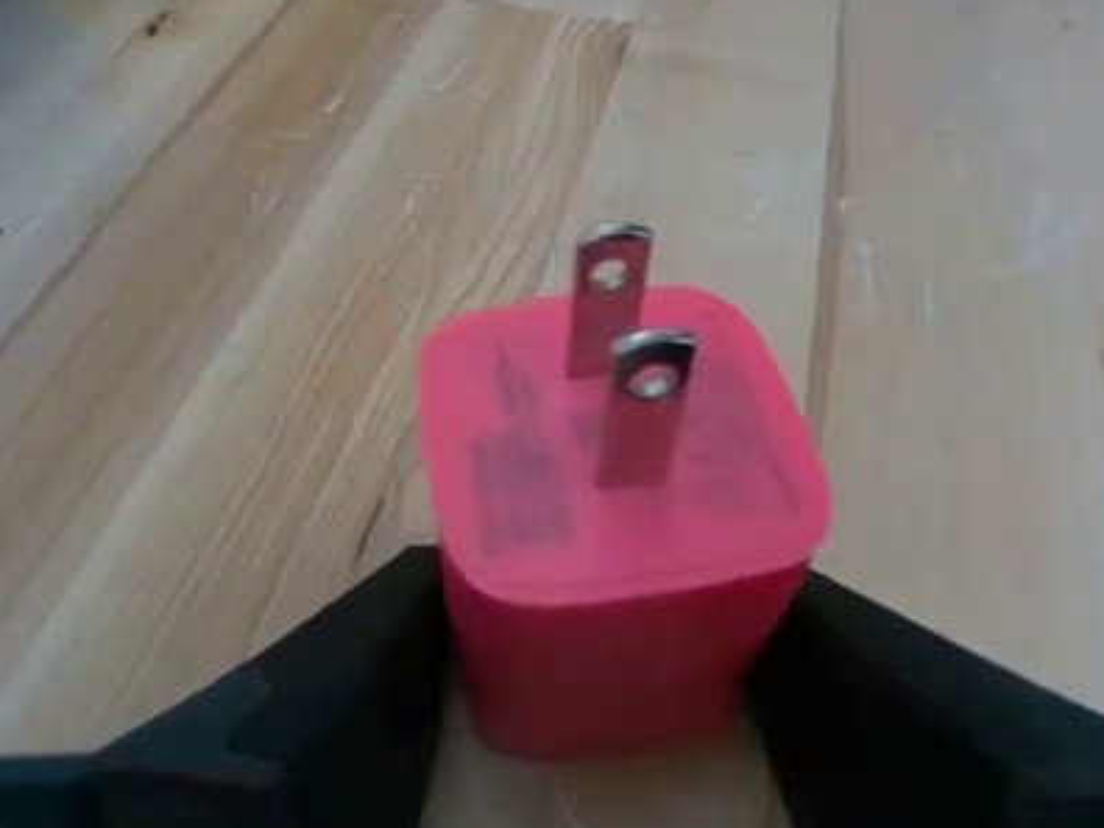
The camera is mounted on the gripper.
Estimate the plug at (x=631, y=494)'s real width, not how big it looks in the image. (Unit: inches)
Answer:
Roughly 1.3 inches
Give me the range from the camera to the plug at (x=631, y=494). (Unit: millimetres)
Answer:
Roughly 77 millimetres
